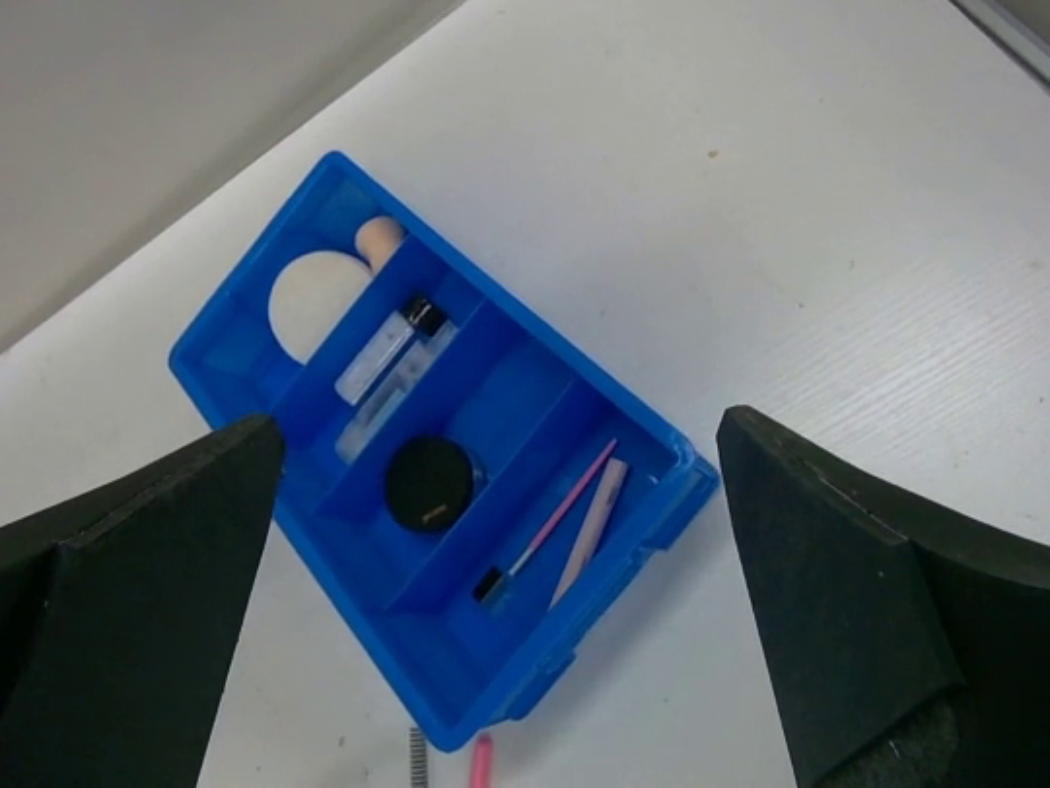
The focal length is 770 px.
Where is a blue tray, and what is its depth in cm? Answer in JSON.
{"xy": [514, 394], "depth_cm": 50.5}
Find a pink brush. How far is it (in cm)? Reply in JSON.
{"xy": [496, 578], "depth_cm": 46.9}
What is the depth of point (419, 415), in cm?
49.7
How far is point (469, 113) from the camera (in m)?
0.607
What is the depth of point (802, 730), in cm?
10.7
